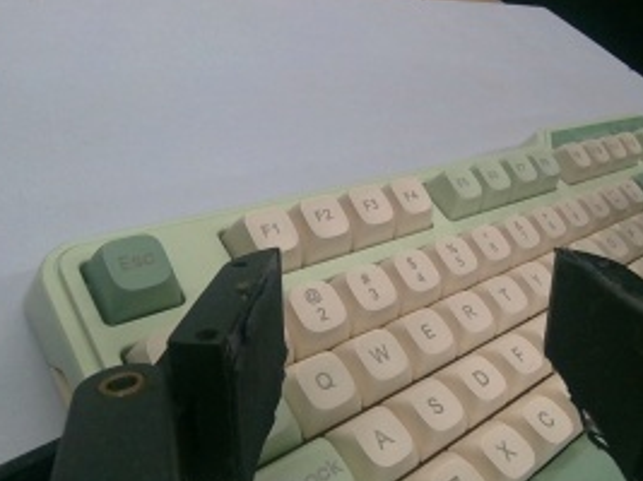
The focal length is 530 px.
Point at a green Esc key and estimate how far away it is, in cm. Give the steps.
Pixel: (128, 272)
Endpoints: (93, 293), (169, 263)
Size in pixels = √((169 − 93)² + (293 − 263)²) = 82 px
Actual size ≈ 1.9 cm
Depth = focal length × actual size / size in pixels = 530 × 1.9 / 82 = 12.3 cm
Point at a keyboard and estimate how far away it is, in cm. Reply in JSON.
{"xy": [432, 467], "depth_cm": 12.5}
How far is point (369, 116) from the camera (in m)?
0.289
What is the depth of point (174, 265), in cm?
14.0
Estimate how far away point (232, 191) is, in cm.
21.2
